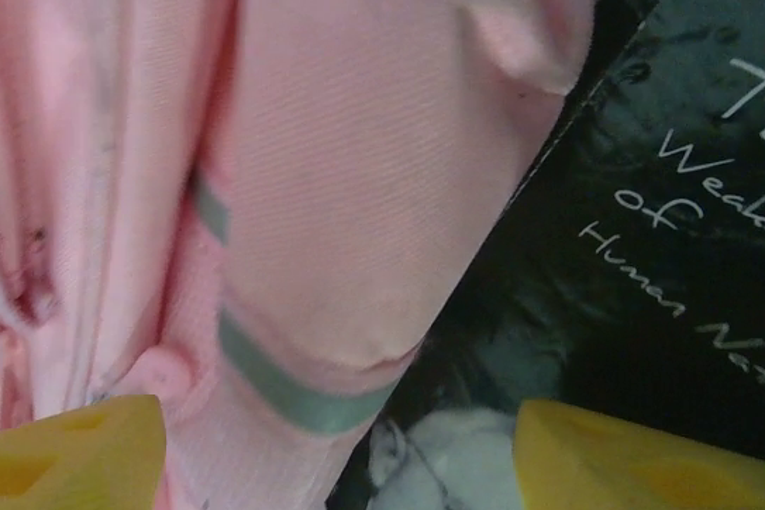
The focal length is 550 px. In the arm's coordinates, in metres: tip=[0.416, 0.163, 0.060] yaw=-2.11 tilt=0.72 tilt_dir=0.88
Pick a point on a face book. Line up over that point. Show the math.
Face book: at (617, 282)
Spot straight below the gripper: (340, 423)
Error right in the picture ≈ 0.031 m
Error up in the picture ≈ 0.027 m
Picture right, in the arm's axes = (cos(yaw), sin(yaw)) = (cos(-2.11), sin(-2.11)) = (-0.513, -0.858)
Picture up, in the arm's axes = (-sin(yaw), cos(yaw)) = (0.858, -0.513)
Move = error right · picture right + error up · picture up = 0.031 · (-0.513, -0.858) + 0.027 · (0.858, -0.513) = (0.007, -0.040) m
Target = tip + move = (0.416, 0.163) + (0.007, -0.040) = (0.423, 0.123) m
Length of the move = √(0.007² + (-0.040)²) = 0.041 m
Lined up already (within 0.02 m)? 0.041 ≥ 0.02, so no
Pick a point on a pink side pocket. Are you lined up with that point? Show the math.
Pink side pocket: at (336, 183)
Spot straight below the gripper: (340, 423)
Error right in the picture ≈ 0.002 m
Error up in the picture ≈ 0.045 m
Picture right, in the arm's axes = (cos(yaw), sin(yaw)) = (cos(-2.11), sin(-2.11)) = (-0.513, -0.858)
Picture up, in the arm's axes = (-sin(yaw), cos(yaw)) = (0.858, -0.513)
Move = error right · picture right + error up · picture up = 0.002 · (-0.513, -0.858) + 0.045 · (0.858, -0.513) = (0.038, -0.025) m
Target = tip + move = (0.416, 0.163) + (0.038, -0.025) = (0.454, 0.138) m
Length of the move = √(0.038² + (-0.025)²) = 0.045 m
Lined up (within 0.02 m)? 0.045 ≥ 0.02, so no
